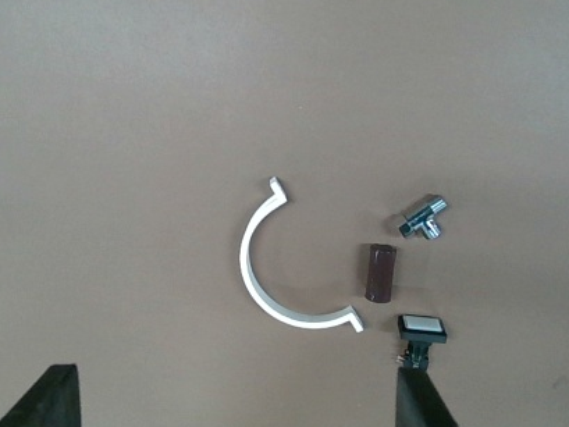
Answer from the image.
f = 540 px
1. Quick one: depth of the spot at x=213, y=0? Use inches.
22.3in
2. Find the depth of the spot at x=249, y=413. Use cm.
67.3cm
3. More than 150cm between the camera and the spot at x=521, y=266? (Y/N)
N
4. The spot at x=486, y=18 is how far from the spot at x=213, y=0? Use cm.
28.8cm
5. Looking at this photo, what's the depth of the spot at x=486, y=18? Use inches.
22.0in
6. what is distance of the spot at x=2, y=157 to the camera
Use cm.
61.6cm
